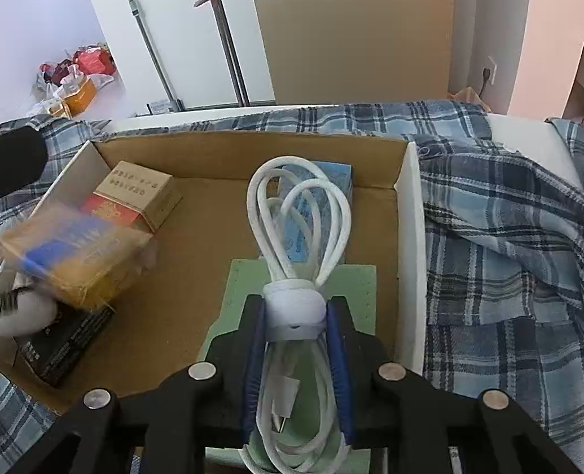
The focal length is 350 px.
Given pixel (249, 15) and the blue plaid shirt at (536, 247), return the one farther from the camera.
pixel (249, 15)
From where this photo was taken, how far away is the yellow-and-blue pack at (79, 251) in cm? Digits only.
15
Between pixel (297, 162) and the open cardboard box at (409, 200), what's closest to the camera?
pixel (297, 162)
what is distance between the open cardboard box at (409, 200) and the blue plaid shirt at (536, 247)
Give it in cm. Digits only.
8
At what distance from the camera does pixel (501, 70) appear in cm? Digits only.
93
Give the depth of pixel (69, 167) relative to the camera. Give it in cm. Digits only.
22
